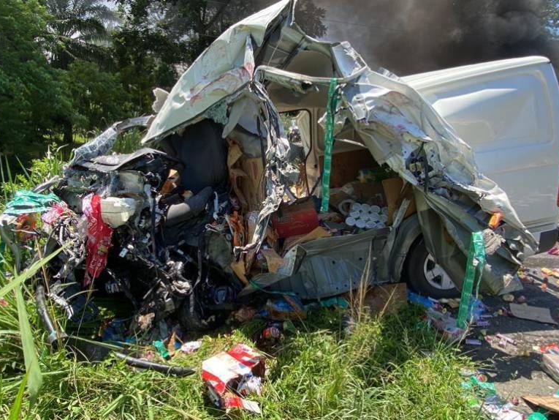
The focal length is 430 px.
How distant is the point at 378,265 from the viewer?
13.1 ft

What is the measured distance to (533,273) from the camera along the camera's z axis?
5.10 m

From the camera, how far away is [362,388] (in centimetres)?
285

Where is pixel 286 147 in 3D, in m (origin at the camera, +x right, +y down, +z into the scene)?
(0.05, -0.48, 3.31)

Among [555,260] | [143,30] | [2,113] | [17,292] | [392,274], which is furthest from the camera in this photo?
[143,30]

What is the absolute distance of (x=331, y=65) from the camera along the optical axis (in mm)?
3933

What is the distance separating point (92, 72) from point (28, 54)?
3.22m

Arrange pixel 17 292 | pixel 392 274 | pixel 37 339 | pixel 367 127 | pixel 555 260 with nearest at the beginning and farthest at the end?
pixel 17 292
pixel 37 339
pixel 367 127
pixel 392 274
pixel 555 260

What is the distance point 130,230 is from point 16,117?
1034 centimetres

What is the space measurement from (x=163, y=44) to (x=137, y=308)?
634 inches

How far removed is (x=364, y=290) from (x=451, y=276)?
2.99 feet

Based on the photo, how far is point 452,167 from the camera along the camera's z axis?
3451 mm

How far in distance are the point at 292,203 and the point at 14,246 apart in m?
2.27

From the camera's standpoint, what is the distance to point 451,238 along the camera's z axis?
3.60 meters

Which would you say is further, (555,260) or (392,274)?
(555,260)

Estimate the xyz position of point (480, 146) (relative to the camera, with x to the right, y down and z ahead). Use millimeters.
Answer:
(1872, -591, 4143)

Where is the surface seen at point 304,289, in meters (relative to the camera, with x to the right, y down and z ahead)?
(0.22, 0.71, 3.88)

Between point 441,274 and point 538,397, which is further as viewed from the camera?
point 441,274

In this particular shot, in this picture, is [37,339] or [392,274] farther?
[392,274]

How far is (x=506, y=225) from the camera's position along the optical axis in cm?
349

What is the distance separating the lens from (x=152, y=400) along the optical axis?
8.67 feet

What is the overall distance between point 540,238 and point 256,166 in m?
2.84

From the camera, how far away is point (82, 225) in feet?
10.8
